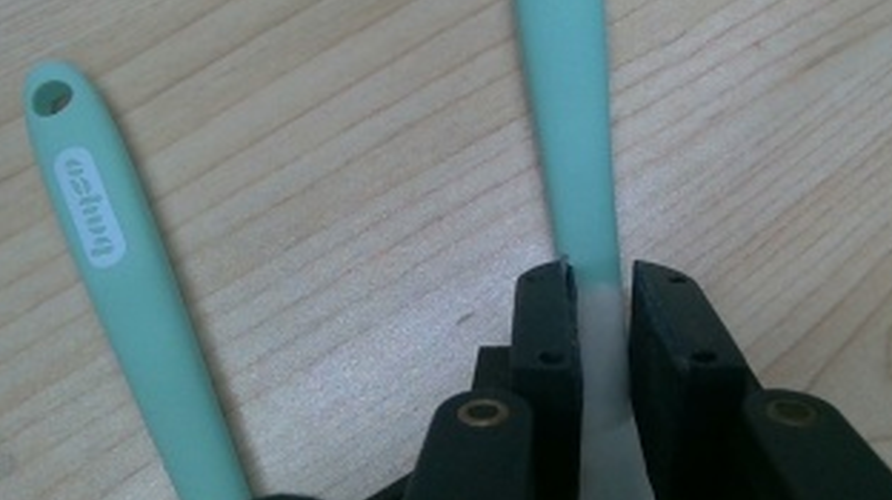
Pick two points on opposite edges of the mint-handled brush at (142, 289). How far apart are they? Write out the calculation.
Actual size ≈ 1.4 cm
Endpoints: (94, 308), (172, 279)
Size in pixels = sqrt((172 - 94)^2 + (308 - 279)^2) = 83 px
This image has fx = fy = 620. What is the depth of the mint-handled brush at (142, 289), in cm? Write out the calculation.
Distance = focal length * actual size / size in pixels = 620 * 1.4 / 83 = 10.5 cm
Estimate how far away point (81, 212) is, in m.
0.110
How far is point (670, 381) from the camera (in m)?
0.077
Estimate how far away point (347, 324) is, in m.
0.115
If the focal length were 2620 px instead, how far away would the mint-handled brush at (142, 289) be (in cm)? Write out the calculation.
Distance = focal length * actual size / size in pixels = 2620 * 1.4 / 83 = 44.2 cm
